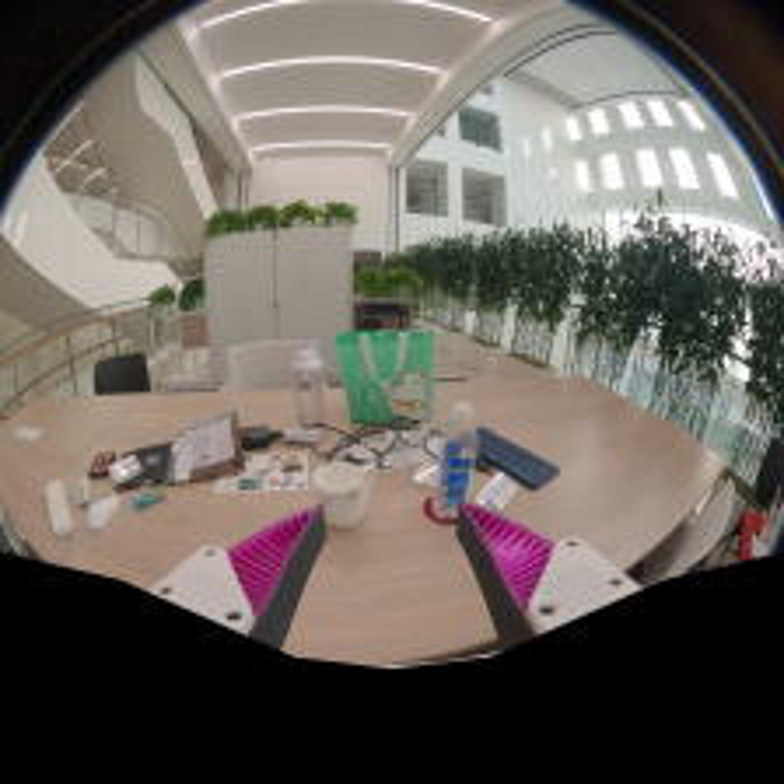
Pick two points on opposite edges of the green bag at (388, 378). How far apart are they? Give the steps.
Physical size ≈ 24.2 cm
Edges: (344, 378), (432, 378)
Apparent size = 432 − 344 = 88 px
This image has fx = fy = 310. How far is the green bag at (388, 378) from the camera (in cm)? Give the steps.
Distance from the camera = focal length × physical size ÷ apparent size = 310 × 24.2 ÷ 88 = 85.2 cm
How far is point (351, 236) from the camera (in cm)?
277.8
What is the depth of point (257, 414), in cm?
90.8
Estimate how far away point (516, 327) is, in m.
3.269
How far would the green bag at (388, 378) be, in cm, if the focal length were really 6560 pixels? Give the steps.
Distance from the camera = focal length × physical size ÷ apparent size = 6560 × 24.2 ÷ 88 = 1804.0 cm
